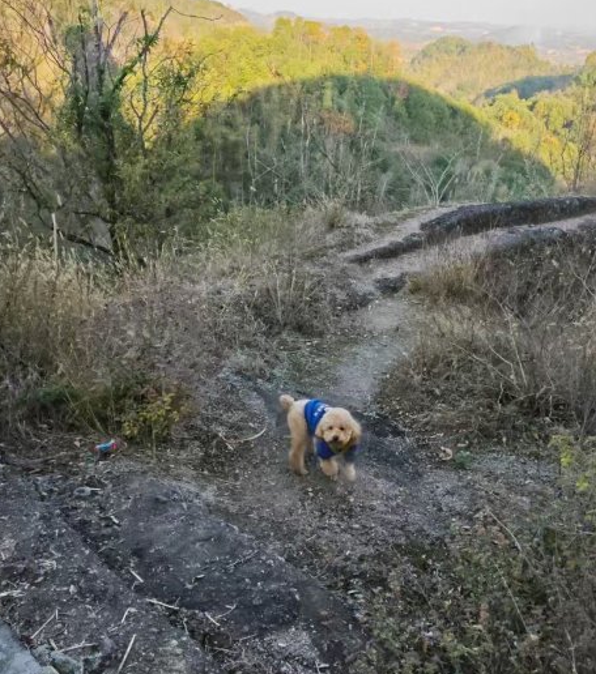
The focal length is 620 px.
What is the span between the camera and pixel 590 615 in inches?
75.9

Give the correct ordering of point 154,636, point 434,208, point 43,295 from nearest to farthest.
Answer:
point 154,636
point 43,295
point 434,208

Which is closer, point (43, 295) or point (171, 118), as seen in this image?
point (43, 295)

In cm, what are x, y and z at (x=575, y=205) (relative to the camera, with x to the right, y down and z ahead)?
(459, -216, 1027)

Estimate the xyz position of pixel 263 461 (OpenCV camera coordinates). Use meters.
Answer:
(-0.20, 0.73, 3.61)

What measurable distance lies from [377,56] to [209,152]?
117ft

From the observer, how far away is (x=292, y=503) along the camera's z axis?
3.26m

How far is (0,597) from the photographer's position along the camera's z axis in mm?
2095

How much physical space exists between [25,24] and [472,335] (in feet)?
17.9

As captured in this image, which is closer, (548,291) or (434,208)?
(548,291)

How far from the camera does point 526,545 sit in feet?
7.83

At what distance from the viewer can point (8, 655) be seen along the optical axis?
1746mm

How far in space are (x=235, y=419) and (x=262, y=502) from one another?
823mm

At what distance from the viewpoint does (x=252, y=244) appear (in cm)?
678

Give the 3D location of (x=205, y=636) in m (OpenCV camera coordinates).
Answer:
(-0.32, 1.05, 2.12)

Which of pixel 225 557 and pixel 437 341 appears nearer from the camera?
pixel 225 557

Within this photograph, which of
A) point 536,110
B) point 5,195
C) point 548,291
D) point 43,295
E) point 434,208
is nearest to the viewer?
point 43,295

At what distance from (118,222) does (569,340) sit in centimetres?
451

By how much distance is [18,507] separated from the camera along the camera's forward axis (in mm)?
2562

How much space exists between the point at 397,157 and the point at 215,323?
21756mm

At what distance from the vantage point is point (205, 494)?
312 cm

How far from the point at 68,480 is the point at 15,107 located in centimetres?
484

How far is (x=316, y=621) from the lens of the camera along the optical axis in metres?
2.26
